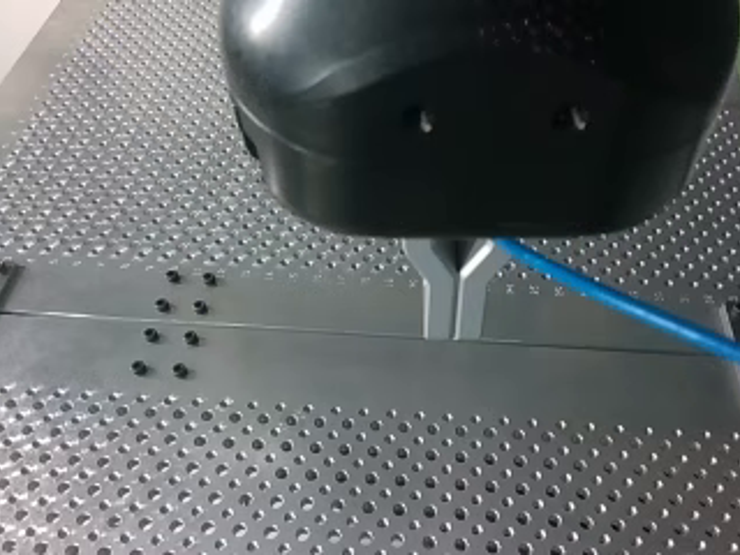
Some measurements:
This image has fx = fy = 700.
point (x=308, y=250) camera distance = 24 in
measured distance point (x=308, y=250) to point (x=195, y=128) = 8 in
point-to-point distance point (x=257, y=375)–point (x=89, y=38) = 20 in
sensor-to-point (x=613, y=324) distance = 21 in
